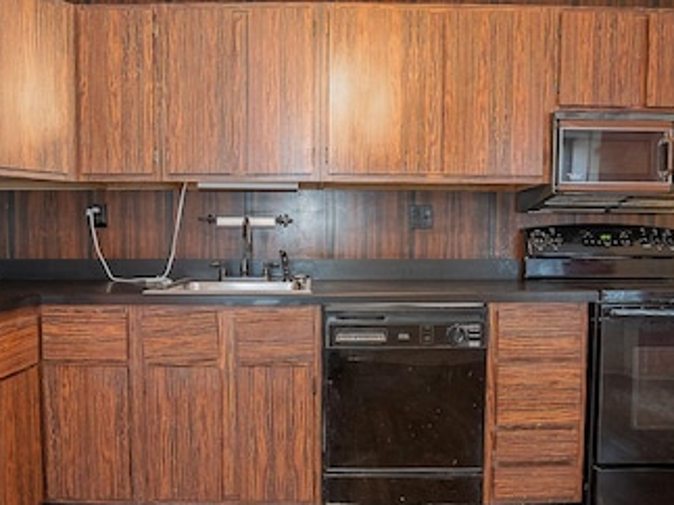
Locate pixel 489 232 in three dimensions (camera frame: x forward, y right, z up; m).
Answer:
(3.04, 0.79, 0.10)

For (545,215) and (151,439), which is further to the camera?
(545,215)

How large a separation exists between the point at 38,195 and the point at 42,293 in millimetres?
836

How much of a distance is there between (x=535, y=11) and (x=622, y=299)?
133 cm

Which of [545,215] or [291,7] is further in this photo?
[545,215]

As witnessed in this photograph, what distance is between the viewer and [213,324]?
230 cm

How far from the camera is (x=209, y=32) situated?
8.42ft

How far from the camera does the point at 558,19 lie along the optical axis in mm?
2671

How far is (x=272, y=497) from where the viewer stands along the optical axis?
2.32 m

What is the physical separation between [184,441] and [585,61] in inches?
95.2

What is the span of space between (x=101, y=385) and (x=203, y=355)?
435 millimetres

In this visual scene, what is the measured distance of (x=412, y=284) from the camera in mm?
2748

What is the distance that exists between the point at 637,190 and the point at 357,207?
129 centimetres

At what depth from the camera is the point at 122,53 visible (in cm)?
256

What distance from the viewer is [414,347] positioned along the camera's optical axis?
7.68 ft

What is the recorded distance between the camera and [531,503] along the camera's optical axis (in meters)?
2.42

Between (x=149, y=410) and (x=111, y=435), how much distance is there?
187 millimetres

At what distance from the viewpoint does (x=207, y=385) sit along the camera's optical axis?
2298 millimetres

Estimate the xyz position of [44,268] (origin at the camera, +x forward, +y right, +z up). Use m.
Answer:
(2.88, -1.51, -0.08)

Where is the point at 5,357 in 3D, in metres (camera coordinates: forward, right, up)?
(2.00, -1.20, -0.38)

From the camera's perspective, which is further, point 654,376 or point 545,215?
point 545,215
